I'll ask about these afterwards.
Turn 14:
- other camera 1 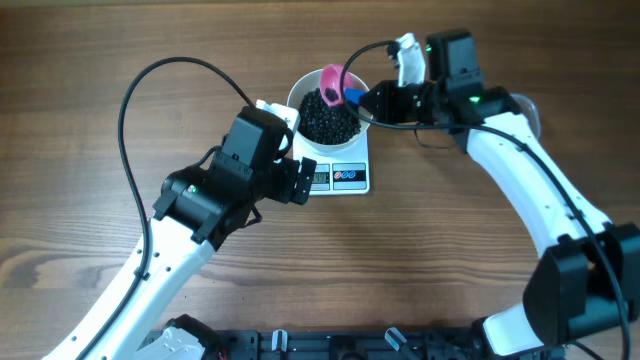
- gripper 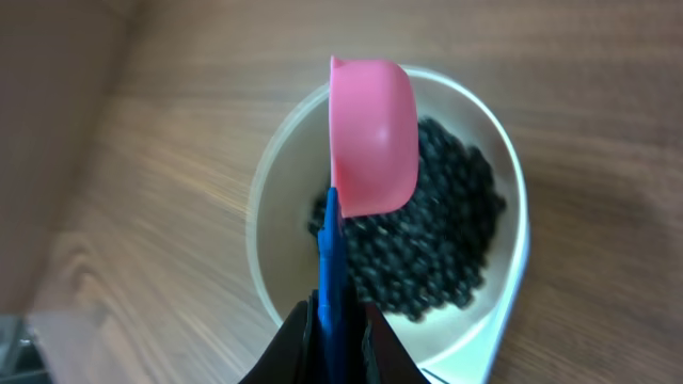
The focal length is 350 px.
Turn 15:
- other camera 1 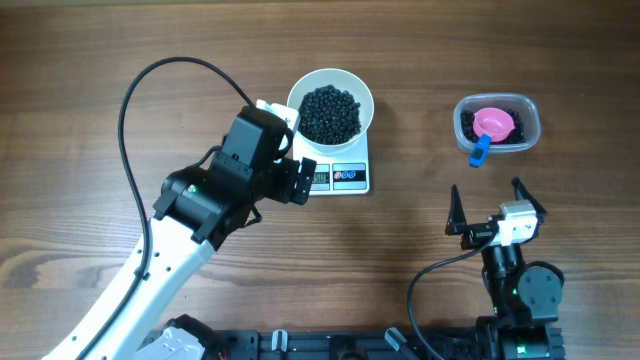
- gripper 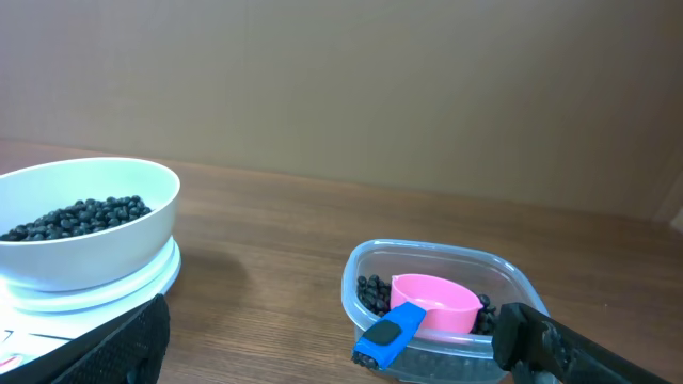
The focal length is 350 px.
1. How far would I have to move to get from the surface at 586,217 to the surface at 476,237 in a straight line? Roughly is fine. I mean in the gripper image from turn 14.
~78 millimetres
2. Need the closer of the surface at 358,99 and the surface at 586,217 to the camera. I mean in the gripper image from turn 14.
the surface at 358,99
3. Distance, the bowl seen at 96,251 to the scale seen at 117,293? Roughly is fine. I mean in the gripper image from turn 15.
~53 millimetres
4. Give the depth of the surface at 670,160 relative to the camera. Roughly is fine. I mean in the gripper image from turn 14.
~200 millimetres
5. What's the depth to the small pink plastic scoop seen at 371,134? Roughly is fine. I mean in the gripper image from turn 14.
~142 millimetres
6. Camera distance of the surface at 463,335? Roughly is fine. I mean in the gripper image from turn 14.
~149 millimetres
